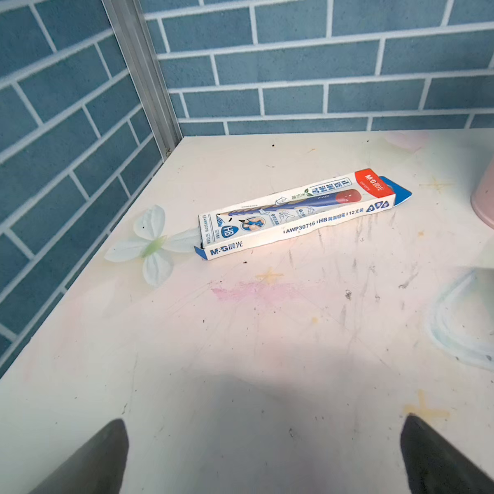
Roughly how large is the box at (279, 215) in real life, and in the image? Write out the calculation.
True size ≈ 20.4 cm
Edges: (201, 237), (397, 184)
Apparent size = √((397 - 201)² + (237 - 184)²) = 203 px
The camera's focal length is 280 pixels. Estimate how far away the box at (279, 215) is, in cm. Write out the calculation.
Depth = focal length × true size / apparent size = 280 × 20.4 / 203 = 28.1 cm
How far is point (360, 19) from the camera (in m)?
0.324
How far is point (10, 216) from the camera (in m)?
0.259
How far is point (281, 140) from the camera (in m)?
0.389
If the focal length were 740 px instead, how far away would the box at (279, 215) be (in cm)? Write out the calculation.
Depth = focal length × true size / apparent size = 740 × 20.4 / 203 = 74.4 cm
